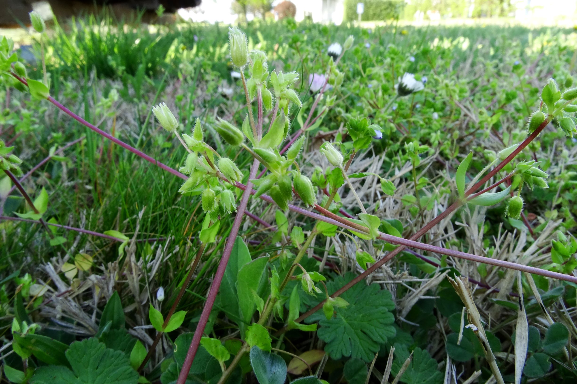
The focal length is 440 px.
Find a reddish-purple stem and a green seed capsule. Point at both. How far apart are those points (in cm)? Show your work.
Reddish-purple stem: at (216, 279), depth ≈ 9.1 cm
Green seed capsule: at (238, 47), depth ≈ 8.6 cm
Gap in the image plane ≈ 4.7 cm
Depth gap = 9.1 - 8.6 = 0.5 cm
Straight-line distance = √(gap in the image plane² + depth gap²) = √(4.7² + 0.5²) = 4.7 cm
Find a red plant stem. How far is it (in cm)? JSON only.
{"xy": [343, 226], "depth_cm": 8.8}
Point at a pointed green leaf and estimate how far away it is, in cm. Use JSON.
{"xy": [463, 174], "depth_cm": 9.3}
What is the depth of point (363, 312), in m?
0.111
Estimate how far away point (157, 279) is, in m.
0.126
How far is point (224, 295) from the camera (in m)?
0.112
